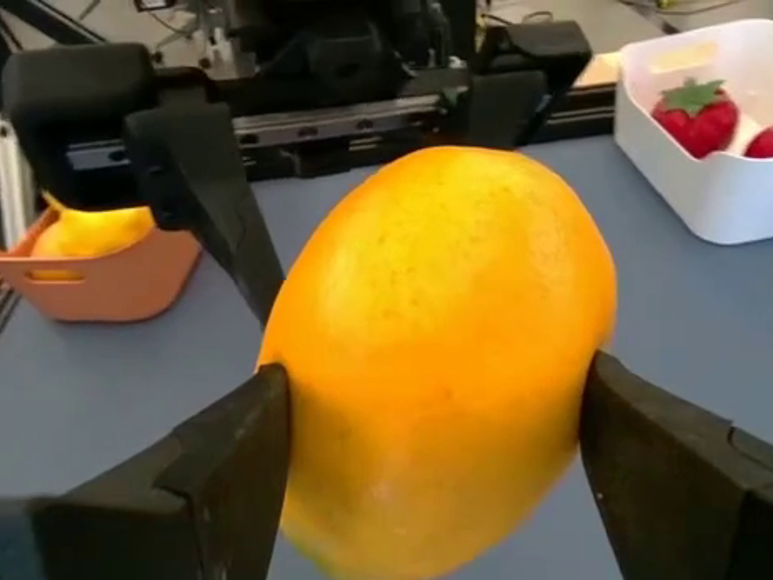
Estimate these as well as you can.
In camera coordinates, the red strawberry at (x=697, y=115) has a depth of 41.6 cm.
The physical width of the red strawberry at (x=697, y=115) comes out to 5.9 cm.
